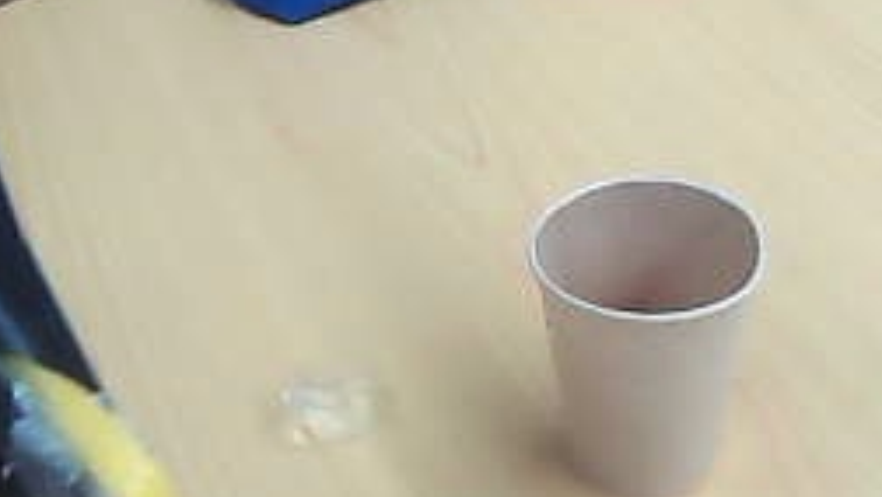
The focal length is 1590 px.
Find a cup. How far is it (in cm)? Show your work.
Location: (642, 264)
Opposite edges: (551, 339), (736, 339)
Apparent size = 736 - 551 = 185 px
Real size ≈ 5.9 cm
Distance = focal length * real size / apparent size = 1590 * 5.9 / 185 = 50.7 cm
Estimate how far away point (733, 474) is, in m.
0.559
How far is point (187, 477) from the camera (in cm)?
56.1
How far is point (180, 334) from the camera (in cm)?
62.0
